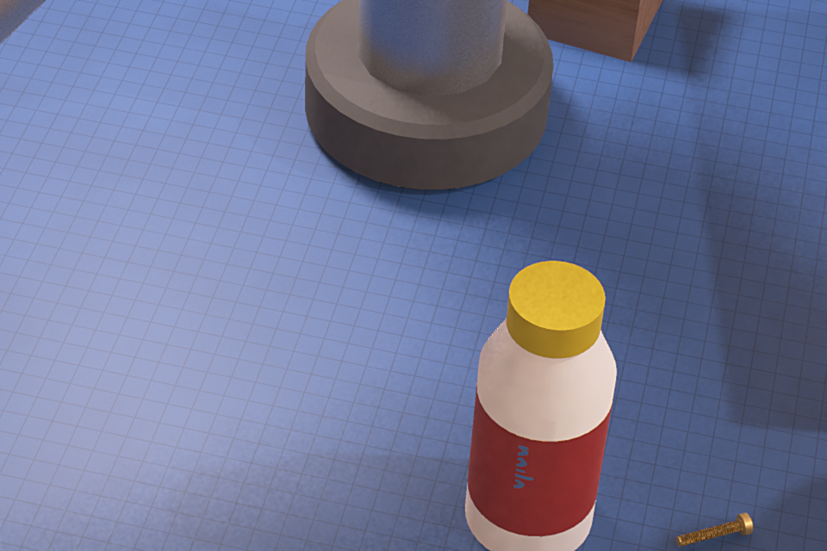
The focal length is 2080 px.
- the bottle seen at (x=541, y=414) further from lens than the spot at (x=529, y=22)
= No.
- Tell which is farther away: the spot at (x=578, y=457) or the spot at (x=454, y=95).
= spot at (x=454, y=95)
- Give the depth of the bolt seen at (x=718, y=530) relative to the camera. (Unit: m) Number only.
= 0.718
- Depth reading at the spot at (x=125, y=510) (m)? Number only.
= 0.720
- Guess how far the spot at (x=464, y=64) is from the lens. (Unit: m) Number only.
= 0.819
